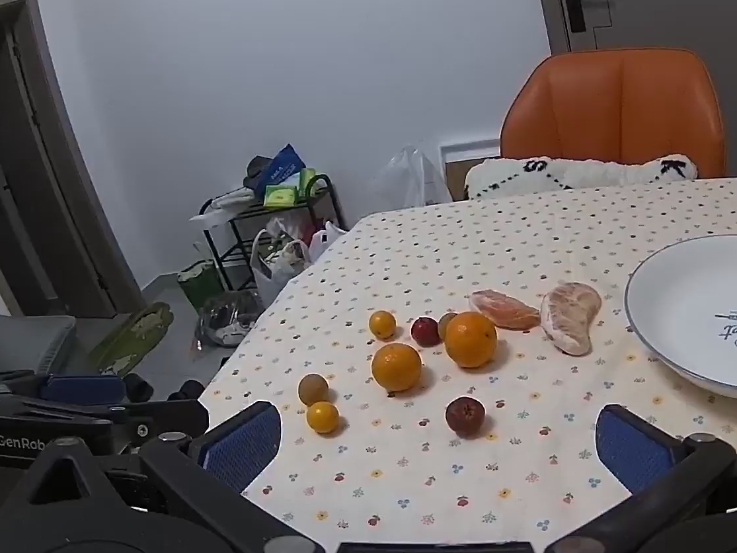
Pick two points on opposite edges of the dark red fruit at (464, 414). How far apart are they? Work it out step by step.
Actual size ~ 2.8 cm
Opposite edges: (451, 401), (480, 430)
Size in the image = sqrt((480 - 451)**2 + (430 - 401)**2) = 41 px
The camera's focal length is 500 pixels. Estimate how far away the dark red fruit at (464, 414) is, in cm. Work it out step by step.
Distance from the camera = focal length * actual size / size in the image = 500 * 2.8 / 41 = 34.1 cm
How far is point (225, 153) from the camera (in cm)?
213.8
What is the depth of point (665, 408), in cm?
30.2
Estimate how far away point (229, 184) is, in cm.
222.5
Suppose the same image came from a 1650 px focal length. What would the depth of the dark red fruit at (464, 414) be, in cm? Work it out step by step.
Distance from the camera = focal length * actual size / size in the image = 1650 * 2.8 / 41 = 112.7 cm
